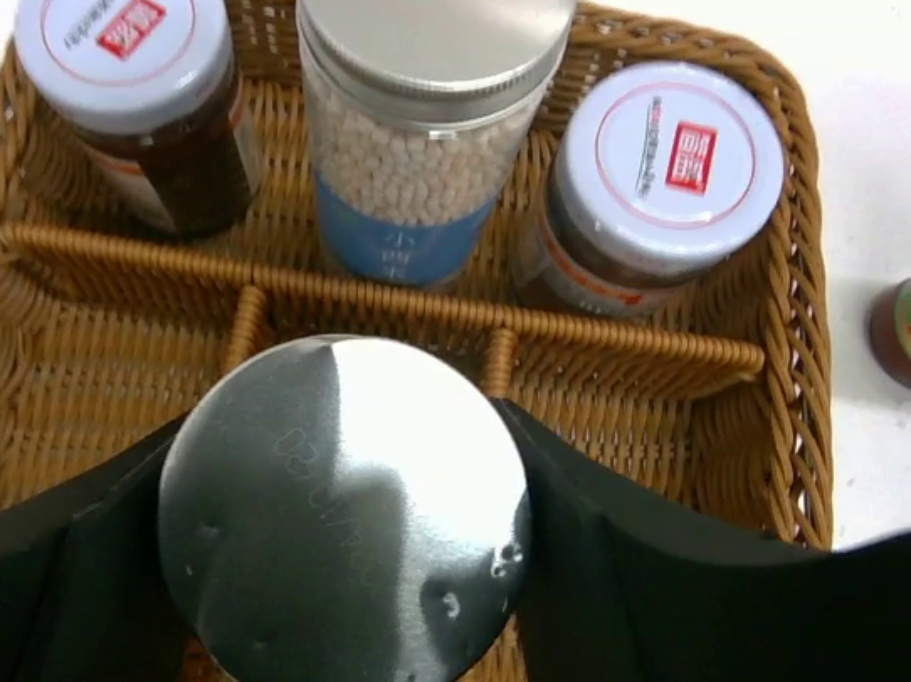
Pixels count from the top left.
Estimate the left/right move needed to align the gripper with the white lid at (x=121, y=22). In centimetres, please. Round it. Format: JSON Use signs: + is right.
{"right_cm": -7}
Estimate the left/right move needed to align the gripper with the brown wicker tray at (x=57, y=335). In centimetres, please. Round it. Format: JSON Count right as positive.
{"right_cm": -12}
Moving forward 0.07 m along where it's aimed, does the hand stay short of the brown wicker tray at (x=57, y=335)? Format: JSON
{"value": true}
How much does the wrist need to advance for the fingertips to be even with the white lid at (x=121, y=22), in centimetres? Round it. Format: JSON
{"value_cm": 11}
